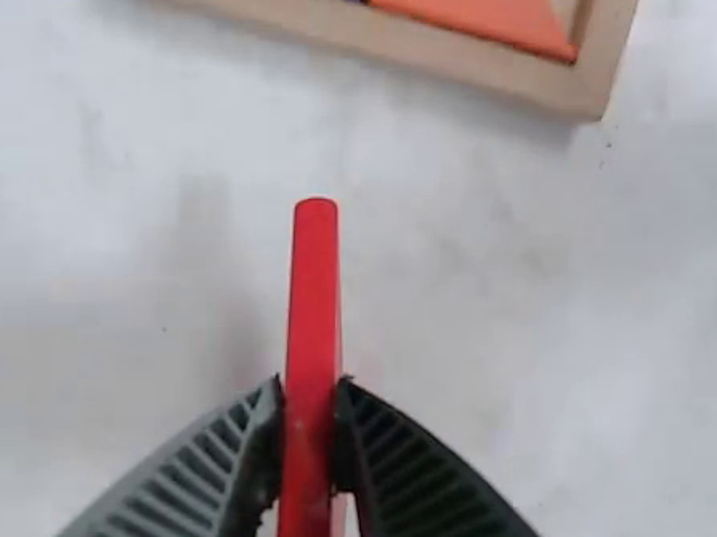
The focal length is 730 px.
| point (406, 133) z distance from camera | 16.3 cm. |
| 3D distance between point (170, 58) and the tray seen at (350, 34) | 3.9 cm. |
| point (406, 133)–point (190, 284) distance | 5.9 cm. |
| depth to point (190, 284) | 16.3 cm. |
